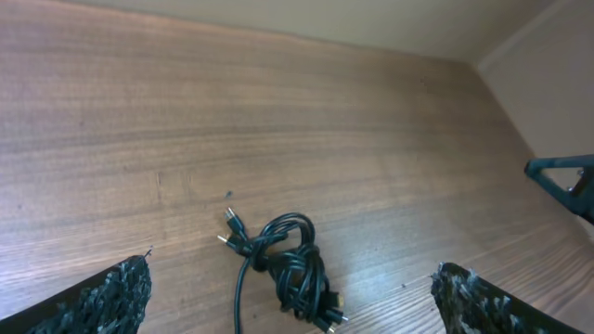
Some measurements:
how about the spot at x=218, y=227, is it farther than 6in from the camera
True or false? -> True
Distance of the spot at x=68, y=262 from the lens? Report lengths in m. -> I'd estimate 0.289m.
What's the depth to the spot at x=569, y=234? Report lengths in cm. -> I'd estimate 71.2cm.
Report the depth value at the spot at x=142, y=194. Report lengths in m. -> Around 0.347m.
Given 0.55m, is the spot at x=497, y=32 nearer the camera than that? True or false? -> False
